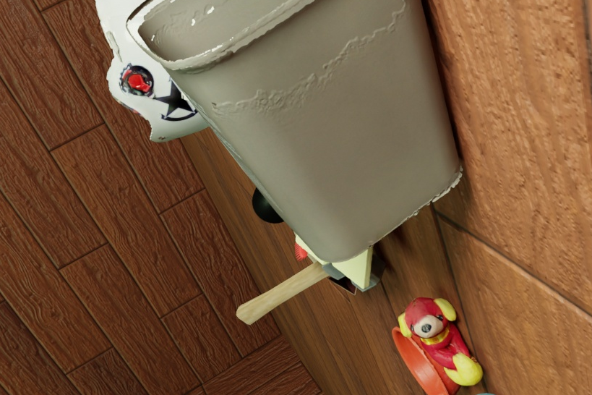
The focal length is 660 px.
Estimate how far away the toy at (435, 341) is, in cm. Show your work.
Edge pixels: (407, 306), (482, 378)
True size ≈ 12.8 cm
Size in the image = √((482 - 407)² + (378 - 306)²) = 104 px
Distance = focal length × true size / size in the image = 660 × 12.8 / 104 = 81.2 cm
